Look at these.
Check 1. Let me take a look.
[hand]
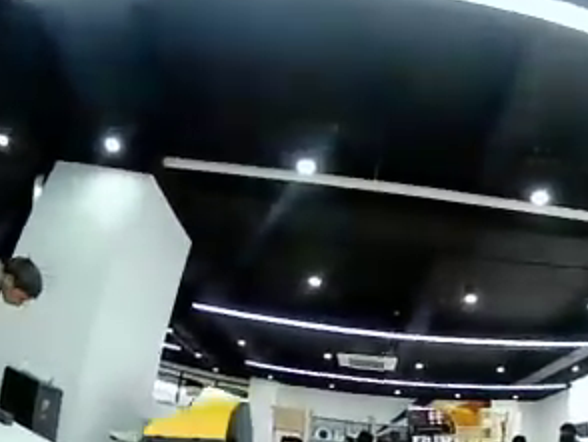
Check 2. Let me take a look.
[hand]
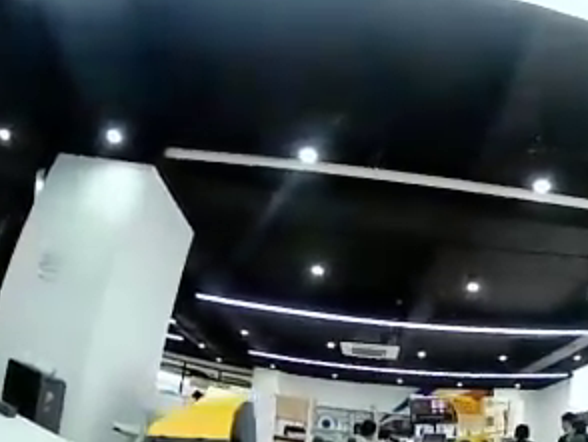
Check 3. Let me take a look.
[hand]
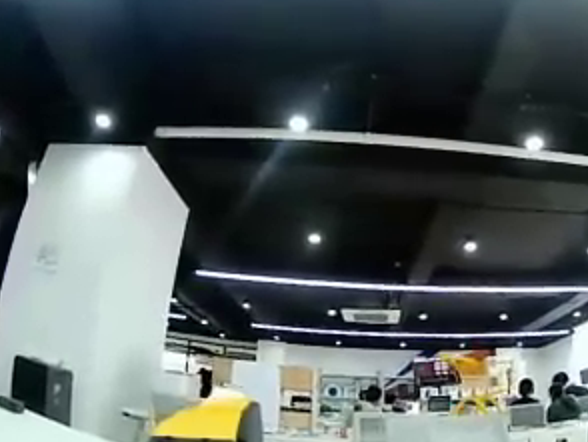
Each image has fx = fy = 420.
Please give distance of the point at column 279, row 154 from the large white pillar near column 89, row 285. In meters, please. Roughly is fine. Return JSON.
{"result_m": 1.9}

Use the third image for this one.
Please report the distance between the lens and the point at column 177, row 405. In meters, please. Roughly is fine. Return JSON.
{"result_m": 2.2}

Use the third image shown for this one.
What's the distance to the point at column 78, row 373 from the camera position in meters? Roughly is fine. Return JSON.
{"result_m": 2.3}

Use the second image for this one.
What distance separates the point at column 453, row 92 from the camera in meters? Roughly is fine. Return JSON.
{"result_m": 2.6}

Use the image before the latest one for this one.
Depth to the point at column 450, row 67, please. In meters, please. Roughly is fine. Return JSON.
{"result_m": 2.4}

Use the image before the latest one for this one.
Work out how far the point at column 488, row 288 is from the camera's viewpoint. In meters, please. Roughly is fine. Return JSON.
{"result_m": 4.6}

